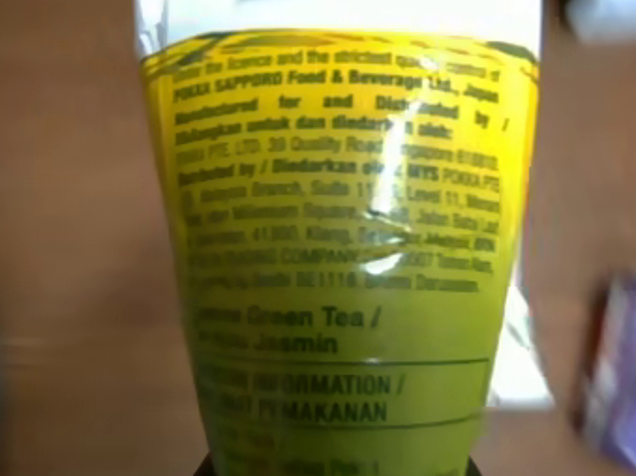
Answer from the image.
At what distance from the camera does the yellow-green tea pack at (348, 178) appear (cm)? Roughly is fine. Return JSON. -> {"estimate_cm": 6}
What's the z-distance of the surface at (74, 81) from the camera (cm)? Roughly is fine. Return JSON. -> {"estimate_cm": 44}
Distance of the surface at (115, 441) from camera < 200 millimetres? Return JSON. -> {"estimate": false}
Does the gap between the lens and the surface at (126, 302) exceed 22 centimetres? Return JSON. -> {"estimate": true}
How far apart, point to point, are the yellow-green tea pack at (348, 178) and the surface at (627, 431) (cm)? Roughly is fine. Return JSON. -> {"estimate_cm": 40}
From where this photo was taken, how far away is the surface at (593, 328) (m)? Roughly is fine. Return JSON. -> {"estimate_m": 0.45}
